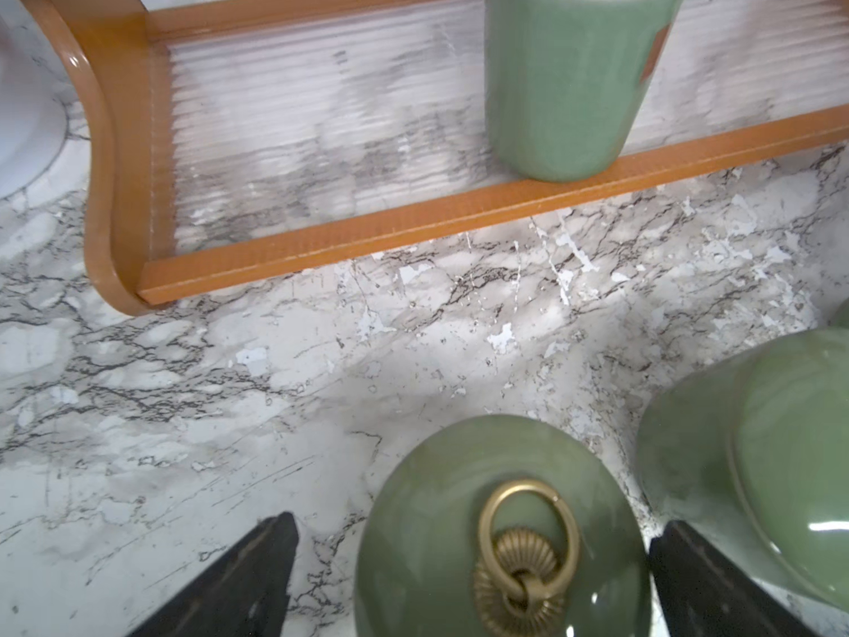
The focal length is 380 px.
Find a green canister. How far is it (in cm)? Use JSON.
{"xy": [578, 33], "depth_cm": 13.1}
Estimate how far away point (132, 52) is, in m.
0.21
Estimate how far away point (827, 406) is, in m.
0.10
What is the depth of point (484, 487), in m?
0.09
